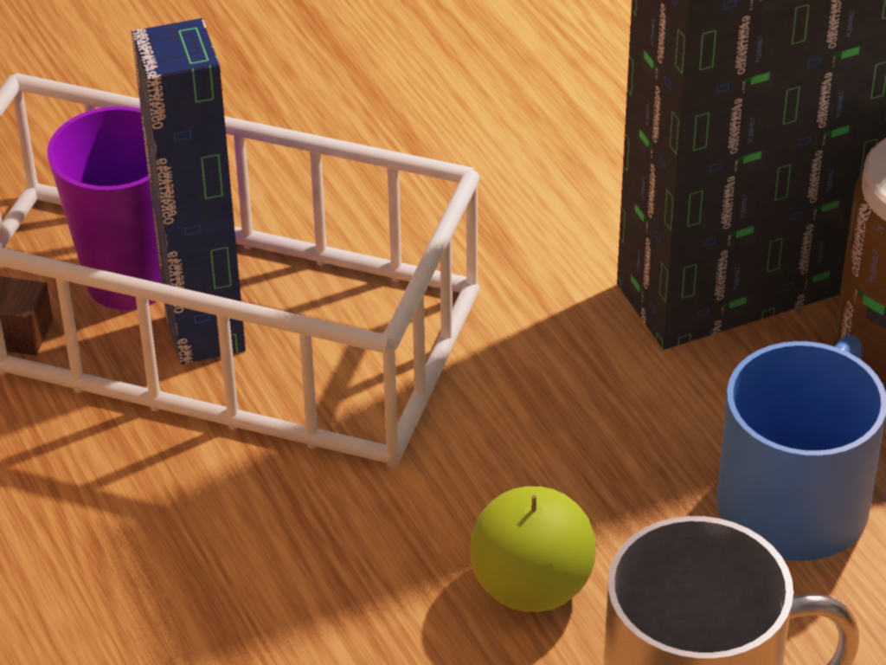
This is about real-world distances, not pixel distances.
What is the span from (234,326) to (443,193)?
18.3 cm

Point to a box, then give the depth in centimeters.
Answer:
(189, 178), 133.1 centimeters

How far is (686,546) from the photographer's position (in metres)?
1.204

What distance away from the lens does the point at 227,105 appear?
62.62 inches

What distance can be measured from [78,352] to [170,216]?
0.102 m

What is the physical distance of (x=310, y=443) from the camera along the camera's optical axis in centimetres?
137.0

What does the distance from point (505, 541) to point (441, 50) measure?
18.64 inches

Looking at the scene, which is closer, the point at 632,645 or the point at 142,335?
the point at 632,645

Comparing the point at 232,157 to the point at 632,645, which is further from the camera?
the point at 232,157

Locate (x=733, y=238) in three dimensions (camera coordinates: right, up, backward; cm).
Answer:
(16.1, 5.2, -138.8)

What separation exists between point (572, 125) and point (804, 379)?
308mm

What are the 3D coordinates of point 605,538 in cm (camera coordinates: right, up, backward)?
(8.6, -10.9, -132.7)

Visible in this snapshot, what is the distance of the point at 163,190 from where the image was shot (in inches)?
52.41

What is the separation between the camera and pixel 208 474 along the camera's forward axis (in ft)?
4.468

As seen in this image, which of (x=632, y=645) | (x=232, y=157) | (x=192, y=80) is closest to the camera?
(x=632, y=645)

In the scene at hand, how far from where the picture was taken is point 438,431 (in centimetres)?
138.4

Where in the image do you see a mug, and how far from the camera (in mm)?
(802, 416), 1350 mm

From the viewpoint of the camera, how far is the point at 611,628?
1.166 m

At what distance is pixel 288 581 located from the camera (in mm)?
1307
